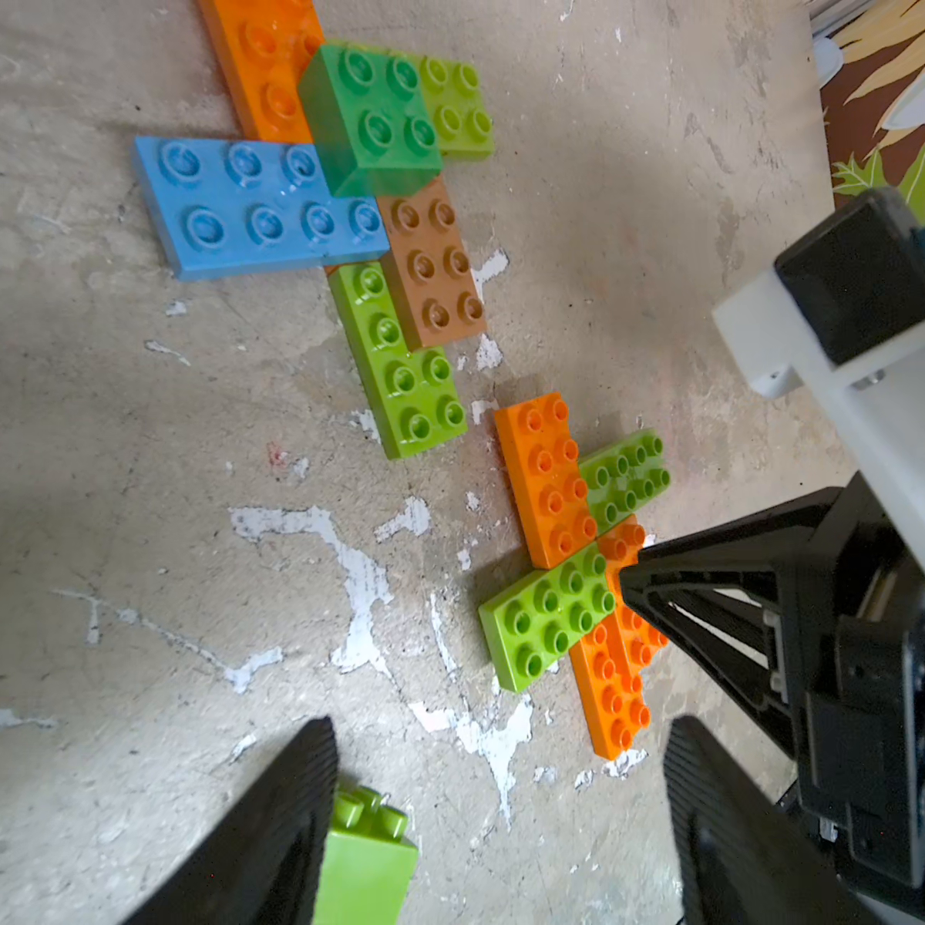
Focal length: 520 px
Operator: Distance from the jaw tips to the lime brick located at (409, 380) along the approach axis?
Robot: 11.0cm.
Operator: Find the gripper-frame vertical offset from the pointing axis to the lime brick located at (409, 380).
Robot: Up 2.8cm.
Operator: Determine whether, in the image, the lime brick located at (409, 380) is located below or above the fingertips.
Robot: Above.
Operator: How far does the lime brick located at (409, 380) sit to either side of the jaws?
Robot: Left 3.5cm.
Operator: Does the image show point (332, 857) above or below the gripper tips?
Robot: Below.
